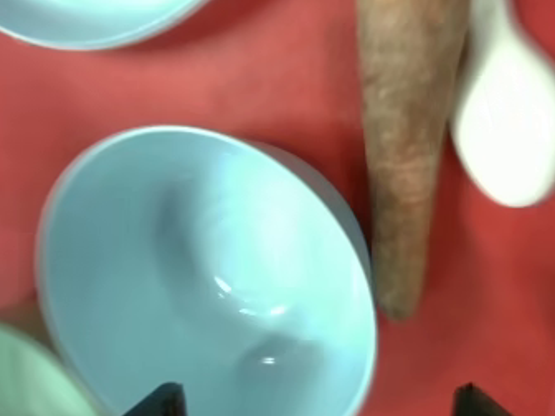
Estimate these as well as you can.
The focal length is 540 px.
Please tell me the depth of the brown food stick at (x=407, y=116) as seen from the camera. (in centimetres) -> 15.1 cm
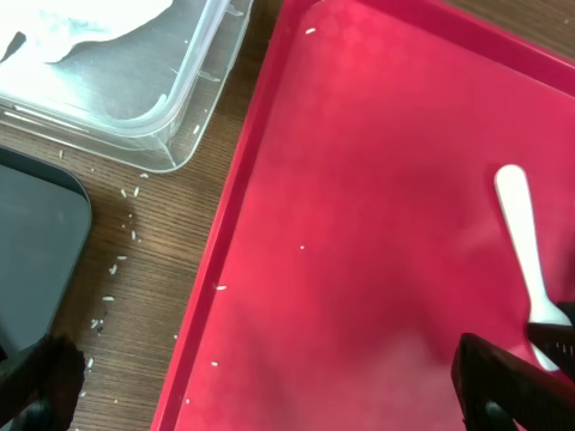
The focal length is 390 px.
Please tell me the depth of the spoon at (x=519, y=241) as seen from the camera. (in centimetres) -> 29.1 cm
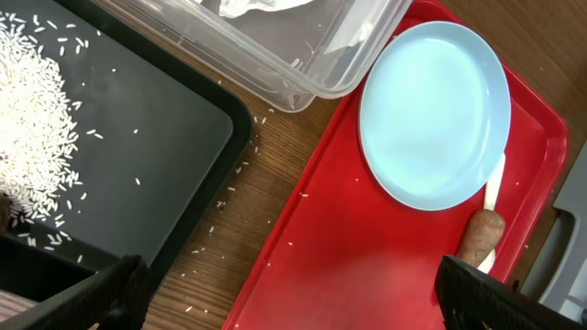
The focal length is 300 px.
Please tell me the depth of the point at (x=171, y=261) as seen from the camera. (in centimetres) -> 24.6 cm
